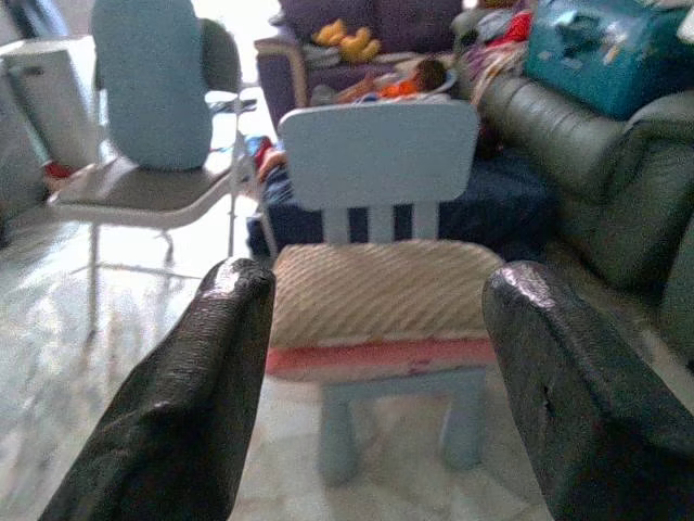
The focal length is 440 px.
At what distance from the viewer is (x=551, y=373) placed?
7.2 cm

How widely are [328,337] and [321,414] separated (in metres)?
0.23

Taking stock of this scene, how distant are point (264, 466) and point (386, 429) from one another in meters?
0.27

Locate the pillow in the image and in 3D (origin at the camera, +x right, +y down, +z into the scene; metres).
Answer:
(381, 294), at (0.044, 0.055, 0.703)

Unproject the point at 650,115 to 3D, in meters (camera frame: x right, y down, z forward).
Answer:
(0.684, -0.332, 1.022)

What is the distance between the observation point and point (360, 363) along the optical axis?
2.204 ft

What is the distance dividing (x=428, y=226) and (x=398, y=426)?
442mm

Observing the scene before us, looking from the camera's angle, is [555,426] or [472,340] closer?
[555,426]

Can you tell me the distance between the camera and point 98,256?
3.926 feet

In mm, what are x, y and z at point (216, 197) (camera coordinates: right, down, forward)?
(-321, -147, 1037)

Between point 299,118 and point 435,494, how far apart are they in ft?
2.47

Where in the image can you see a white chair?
[142, 185]

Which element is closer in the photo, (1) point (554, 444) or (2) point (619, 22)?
(1) point (554, 444)

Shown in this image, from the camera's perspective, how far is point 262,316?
9.0 centimetres

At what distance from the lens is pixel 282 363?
0.65 metres

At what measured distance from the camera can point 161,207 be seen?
0.95 m

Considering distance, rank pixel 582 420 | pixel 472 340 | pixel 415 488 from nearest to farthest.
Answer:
1. pixel 582 420
2. pixel 472 340
3. pixel 415 488

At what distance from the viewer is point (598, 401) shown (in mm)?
60

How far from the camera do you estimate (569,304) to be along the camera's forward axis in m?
0.08
